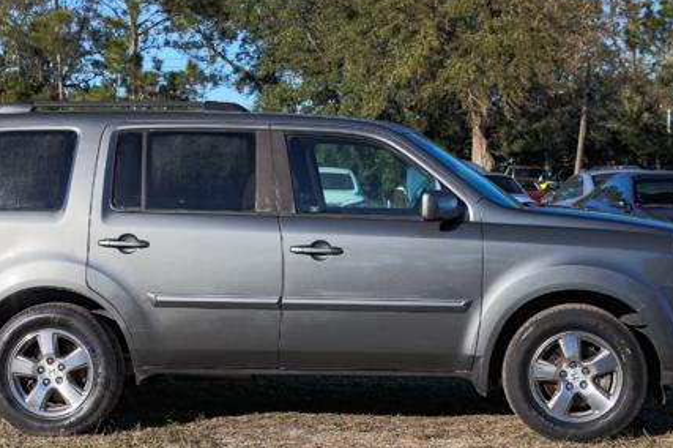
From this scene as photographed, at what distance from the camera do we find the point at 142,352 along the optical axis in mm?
6552

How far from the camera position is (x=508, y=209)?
262 inches

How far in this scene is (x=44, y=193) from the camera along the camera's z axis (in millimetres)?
6661

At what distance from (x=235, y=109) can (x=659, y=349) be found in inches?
108

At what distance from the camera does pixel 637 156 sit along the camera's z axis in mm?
55579

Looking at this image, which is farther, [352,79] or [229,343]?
[352,79]

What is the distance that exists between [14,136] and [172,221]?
1.06m

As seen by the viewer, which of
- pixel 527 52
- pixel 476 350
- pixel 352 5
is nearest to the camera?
pixel 476 350

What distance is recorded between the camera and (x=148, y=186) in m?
6.66

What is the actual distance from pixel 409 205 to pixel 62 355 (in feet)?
6.88

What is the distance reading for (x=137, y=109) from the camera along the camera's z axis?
688 cm

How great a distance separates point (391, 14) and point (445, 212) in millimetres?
32119

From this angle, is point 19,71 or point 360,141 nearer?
point 360,141

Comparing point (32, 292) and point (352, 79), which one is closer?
point (32, 292)

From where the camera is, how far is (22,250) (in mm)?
6548

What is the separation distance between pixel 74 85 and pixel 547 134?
21385 mm

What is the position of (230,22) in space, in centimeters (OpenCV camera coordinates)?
(-455, -866, 5158)

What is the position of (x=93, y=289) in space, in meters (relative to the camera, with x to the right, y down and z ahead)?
(-1.33, 0.36, 6.51)

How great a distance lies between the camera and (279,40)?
50.0 meters

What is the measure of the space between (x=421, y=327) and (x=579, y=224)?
1049mm

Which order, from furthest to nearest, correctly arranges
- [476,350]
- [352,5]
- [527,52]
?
[352,5]
[527,52]
[476,350]

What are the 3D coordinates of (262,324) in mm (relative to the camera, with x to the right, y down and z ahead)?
(-403, 544, 6492)

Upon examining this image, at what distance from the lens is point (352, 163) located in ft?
22.1
